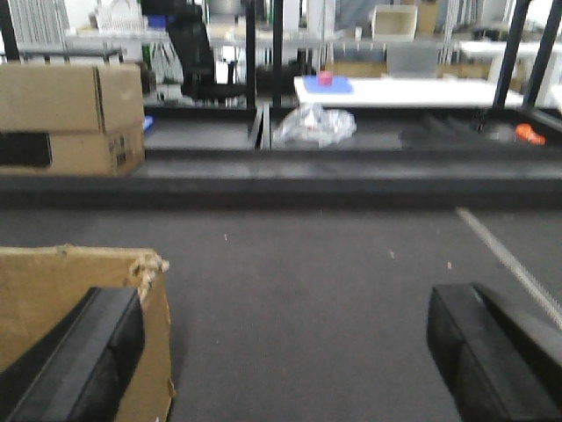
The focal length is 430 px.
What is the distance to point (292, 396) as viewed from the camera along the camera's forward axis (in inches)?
20.07

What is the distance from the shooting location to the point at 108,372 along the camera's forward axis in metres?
0.09

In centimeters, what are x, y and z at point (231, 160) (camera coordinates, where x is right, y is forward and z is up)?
(-13.3, 118.0, 10.1)

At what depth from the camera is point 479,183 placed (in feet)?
3.01

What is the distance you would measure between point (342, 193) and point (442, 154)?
1.381ft

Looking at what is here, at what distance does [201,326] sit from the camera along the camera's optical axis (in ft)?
2.01

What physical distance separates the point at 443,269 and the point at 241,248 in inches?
13.89

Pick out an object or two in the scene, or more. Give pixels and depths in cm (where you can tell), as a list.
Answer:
- crumpled clear bag (314, 124)
- bare grey worktop (299, 264): 75.0 cm
- open carton (53, 290): 44.0 cm

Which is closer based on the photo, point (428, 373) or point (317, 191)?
point (428, 373)

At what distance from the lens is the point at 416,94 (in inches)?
88.13

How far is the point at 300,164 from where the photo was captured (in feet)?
3.77

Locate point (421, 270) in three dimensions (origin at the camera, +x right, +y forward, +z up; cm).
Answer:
(24.0, 74.0, -12.3)

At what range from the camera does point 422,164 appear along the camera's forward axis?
1170mm

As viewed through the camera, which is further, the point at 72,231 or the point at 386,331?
the point at 72,231

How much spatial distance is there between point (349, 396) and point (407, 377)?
81 mm

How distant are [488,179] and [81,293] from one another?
0.80m

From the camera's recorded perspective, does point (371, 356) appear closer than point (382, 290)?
Yes

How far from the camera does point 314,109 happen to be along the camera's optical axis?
5.615ft
